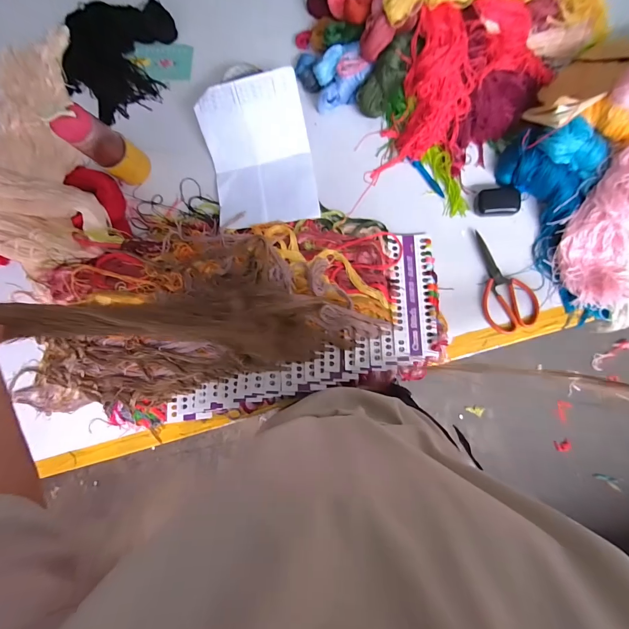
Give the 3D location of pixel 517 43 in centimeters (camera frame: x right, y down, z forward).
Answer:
(38.8, -51.9, 60.4)

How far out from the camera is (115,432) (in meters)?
0.713

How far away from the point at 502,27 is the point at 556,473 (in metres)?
1.440

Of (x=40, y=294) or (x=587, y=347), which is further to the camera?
(x=587, y=347)

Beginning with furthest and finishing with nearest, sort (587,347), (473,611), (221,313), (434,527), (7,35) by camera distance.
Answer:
(587,347) → (7,35) → (221,313) → (434,527) → (473,611)

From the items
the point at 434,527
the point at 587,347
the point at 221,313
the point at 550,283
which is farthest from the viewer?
the point at 587,347

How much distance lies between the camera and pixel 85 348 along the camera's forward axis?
67.3cm

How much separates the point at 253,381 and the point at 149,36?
2.687 feet

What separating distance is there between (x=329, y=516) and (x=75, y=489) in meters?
1.728

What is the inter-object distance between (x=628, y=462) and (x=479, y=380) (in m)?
0.553

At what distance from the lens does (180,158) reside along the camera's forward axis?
715 millimetres

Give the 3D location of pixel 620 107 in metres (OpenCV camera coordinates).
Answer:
(0.484, -0.328, 0.499)

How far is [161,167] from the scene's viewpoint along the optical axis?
721 mm

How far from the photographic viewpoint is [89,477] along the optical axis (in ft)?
4.601

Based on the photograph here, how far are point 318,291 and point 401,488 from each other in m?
0.422

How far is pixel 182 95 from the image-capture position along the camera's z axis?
2.391 feet

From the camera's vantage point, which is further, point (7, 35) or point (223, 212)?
point (7, 35)

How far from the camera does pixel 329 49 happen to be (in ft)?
2.053

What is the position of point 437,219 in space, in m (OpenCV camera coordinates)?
(0.254, -0.196, 0.650)

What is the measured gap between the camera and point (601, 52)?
58.4 cm

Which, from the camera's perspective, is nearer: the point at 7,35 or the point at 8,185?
the point at 8,185

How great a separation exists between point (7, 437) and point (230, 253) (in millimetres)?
420

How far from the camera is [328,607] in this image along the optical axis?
0.158 meters
